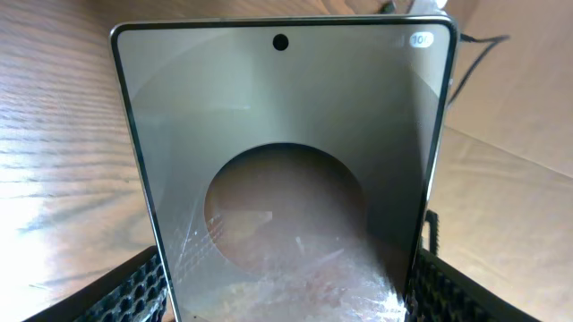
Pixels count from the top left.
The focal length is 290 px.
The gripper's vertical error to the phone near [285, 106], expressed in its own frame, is 53 millimeters up.
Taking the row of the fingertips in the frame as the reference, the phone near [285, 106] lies above it.
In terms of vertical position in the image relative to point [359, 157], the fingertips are further down.
